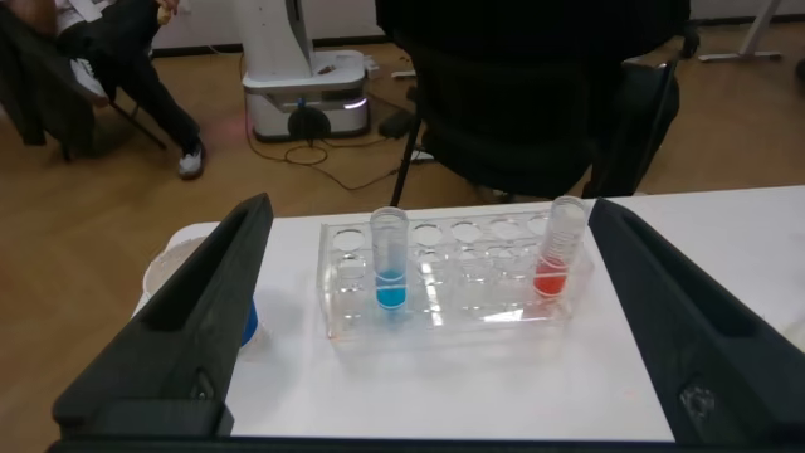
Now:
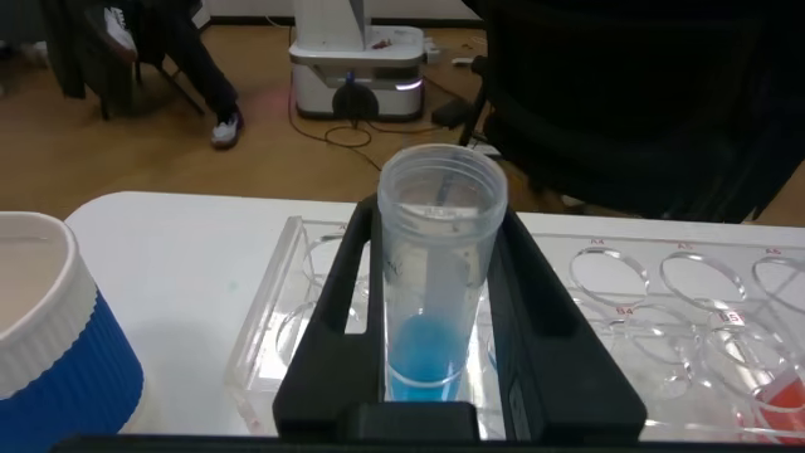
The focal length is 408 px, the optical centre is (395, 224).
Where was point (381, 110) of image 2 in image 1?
[333, 128]
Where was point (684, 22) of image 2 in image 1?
[541, 68]
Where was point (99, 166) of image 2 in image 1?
[73, 207]
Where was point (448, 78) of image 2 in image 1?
[389, 91]
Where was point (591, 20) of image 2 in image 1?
[483, 68]
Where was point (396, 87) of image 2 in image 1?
[344, 106]
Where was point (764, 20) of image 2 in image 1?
[586, 66]
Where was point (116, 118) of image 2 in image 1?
[77, 160]
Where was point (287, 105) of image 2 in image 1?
[245, 131]
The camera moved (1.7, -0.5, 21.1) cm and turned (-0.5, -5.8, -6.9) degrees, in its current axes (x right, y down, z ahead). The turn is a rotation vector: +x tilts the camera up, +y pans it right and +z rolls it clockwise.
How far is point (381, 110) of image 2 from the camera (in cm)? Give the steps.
Same point in image 1: (333, 128)
Lens distortion: small
Corrected for the turn = (333, 128) rotated by (0.5, 5.8, 6.9) degrees = (387, 121)
Disparity in y = 121 - 110 = 11 px
Pixels from centre = 121 - 224 = -103 px
Depth = (focal length × move down - pixels from centre × move ahead) / disparity = (408 × (-0.5) - (-103) × 21.1) / 11 = (-204 - (-2173.3)) / 11 = 1969.3 / 11 = 179.0 cm
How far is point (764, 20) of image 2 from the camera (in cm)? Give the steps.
Same point in image 1: (586, 66)
Lens distortion: small
Corrected for the turn = (586, 66) rotated by (0.5, 5.8, 6.9) degrees = (659, 81)
Disparity in x = 659 - 764 = -105 px
Pixels from centre = 659 - 395 = 264 px
Depth = (focal length × move right - pixels from centre × move ahead) / disparity = (408 × 1.7 - 264 × 21.1) / (-105) = (693.6 - 5570.4) / (-105) = -4876.8 / (-105) = 46.4 cm
